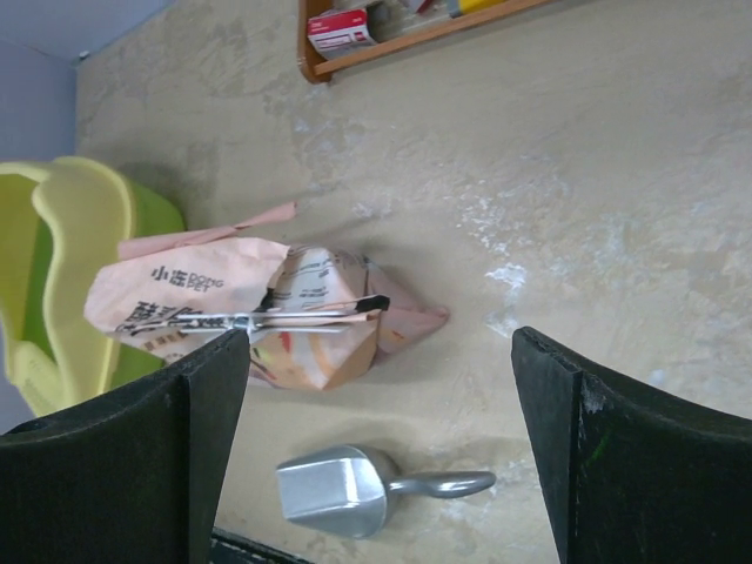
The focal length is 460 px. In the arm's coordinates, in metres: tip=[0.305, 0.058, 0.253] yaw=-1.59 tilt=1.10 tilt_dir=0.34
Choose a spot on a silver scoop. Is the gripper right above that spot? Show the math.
Silver scoop: pixel (337, 490)
Spot straight below the gripper: (560, 333)
Error right in the picture: about -0.204 m
Error up in the picture: about -0.148 m
Picture right, in the arm's axes = (cos(yaw), sin(yaw)) = (cos(-1.59), sin(-1.59)) = (-0.019, -1.000)
Picture up, in the arm's axes = (-sin(yaw), cos(yaw)) = (1.000, -0.019)
Move = error right * picture right + error up * picture up = -0.204 * (-0.019, -1.000) + (-0.148) * (1.000, -0.019) = (-0.144, 0.207) m
Goal = tip + move = (0.305, 0.058) + (-0.144, 0.207) = (0.161, 0.265) m
Distance to move = sqrt((-0.144)^2 + 0.207^2) = 0.252 m
Lined up (within 0.02 m)? 0.252 >= 0.02, so no
